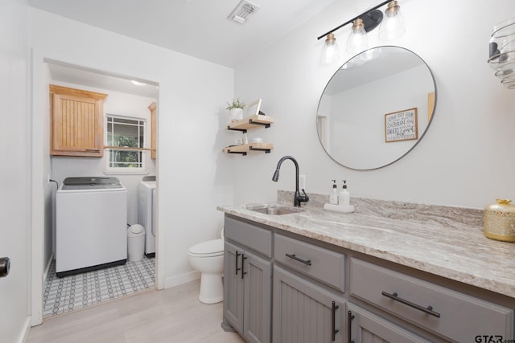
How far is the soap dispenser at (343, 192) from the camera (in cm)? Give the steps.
Endpoints: (344, 180), (344, 205)
Real span ≈ 17.4 cm
Span in pixels = 205 − 180 = 25 px
Focal length ≈ 240 px
Depth = focal length × real span ÷ span in pixels = 240 × 17.4 ÷ 25 = 167.0 cm
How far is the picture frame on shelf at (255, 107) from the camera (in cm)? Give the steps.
Endpoints: (261, 98), (246, 117)
Real span ≈ 24.7 cm
Span in pixels = √((261 − 246)² + (117 − 98)²) = 24 px
Depth = focal length × real span ÷ span in pixels = 240 × 24.7 ÷ 24 = 247.0 cm
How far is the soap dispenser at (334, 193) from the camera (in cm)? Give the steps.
Endpoints: (333, 179), (333, 204)
Real span ≈ 17.6 cm
Span in pixels = 204 − 179 = 25 px
Depth = focal length × real span ÷ span in pixels = 240 × 17.6 ÷ 25 = 169.0 cm
